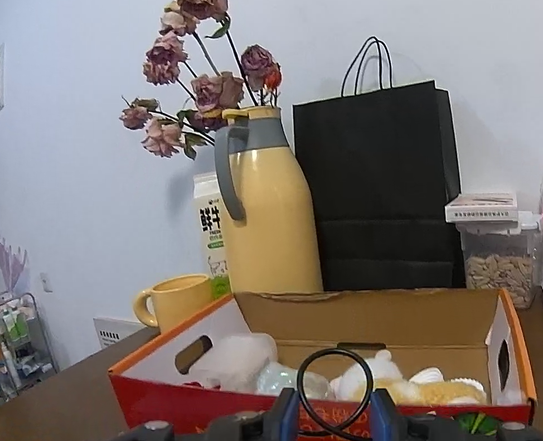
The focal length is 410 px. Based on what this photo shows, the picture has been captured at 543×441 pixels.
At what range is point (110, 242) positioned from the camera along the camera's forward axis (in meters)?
1.227

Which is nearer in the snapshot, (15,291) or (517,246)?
(517,246)

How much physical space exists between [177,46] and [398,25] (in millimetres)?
370

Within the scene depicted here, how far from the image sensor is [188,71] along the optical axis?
0.923 metres

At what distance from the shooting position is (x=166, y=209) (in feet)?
3.446

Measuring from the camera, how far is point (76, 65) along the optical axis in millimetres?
1233

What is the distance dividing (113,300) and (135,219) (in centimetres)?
32.2

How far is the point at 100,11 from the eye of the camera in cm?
113.2

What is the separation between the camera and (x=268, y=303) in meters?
0.498

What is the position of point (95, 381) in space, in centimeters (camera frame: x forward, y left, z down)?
(47.6, 23.6, 19.4)

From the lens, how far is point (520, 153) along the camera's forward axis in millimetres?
567

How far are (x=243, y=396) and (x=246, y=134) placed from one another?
1.301 feet

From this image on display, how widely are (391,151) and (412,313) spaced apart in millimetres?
261

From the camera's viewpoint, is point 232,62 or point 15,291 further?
point 15,291

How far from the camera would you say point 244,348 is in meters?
0.407

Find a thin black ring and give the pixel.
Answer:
(334, 388)

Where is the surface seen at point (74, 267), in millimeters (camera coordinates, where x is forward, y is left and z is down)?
(1405, 731, 142)

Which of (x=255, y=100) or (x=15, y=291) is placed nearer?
(x=255, y=100)
